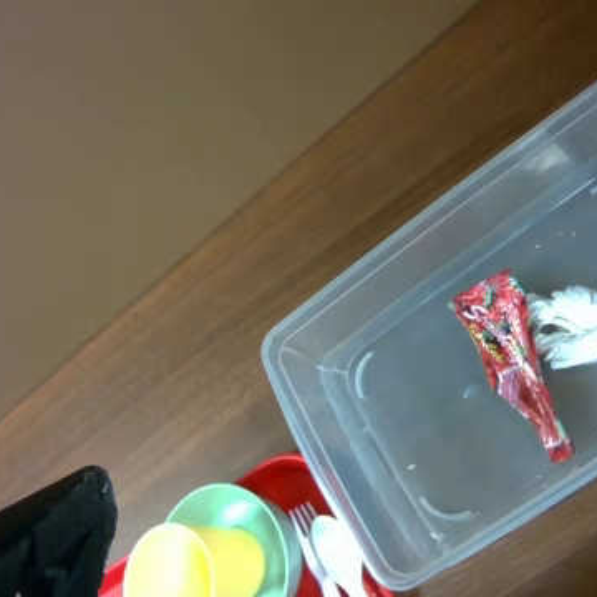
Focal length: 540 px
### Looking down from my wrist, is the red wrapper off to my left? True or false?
false

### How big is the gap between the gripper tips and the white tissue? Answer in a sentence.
Measured from the fingertips, the white tissue is 0.312 meters away.

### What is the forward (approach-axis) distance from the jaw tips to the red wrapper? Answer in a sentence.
For the fingertips to be even with the red wrapper, the arm must advance 0.251 meters.

